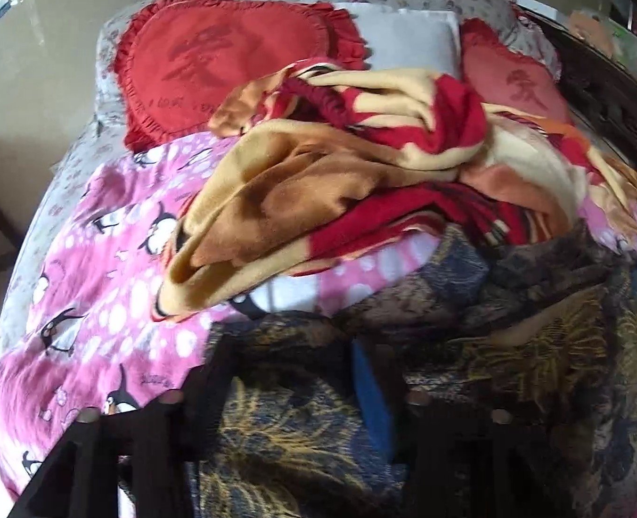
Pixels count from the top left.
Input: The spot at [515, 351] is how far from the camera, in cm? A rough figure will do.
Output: Seen from the camera, the spot at [515, 351] lies at a depth of 13 cm.
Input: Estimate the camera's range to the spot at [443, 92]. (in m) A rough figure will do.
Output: Relative to the camera, the spot at [443, 92] sits at a depth of 0.15 m.
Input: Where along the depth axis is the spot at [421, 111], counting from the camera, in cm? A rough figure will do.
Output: From the viewpoint of this photo, the spot at [421, 111] is 15 cm away.
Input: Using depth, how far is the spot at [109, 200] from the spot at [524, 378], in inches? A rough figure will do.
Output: The vector from the spot at [109, 200] to the spot at [524, 378] has a length of 16 in.
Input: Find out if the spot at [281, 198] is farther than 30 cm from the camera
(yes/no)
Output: No
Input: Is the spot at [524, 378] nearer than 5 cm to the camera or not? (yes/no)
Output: No
